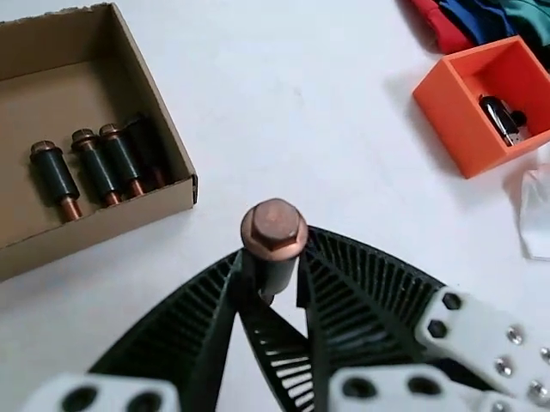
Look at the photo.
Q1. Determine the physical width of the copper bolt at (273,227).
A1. around 2.0 centimeters

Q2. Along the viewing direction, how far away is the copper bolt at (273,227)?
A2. around 11.8 centimeters

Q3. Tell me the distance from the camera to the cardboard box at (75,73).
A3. around 33.0 centimeters

